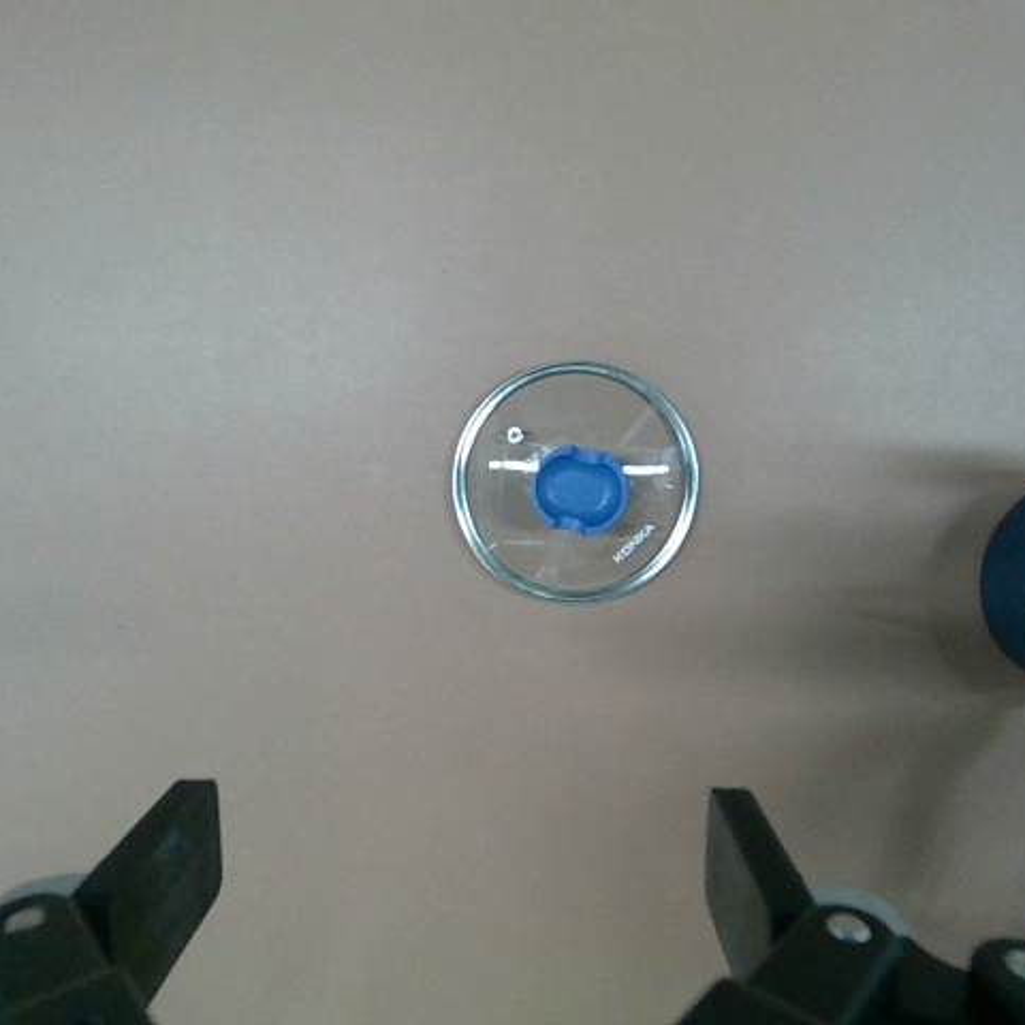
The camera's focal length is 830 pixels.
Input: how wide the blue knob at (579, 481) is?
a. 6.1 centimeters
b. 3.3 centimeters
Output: a
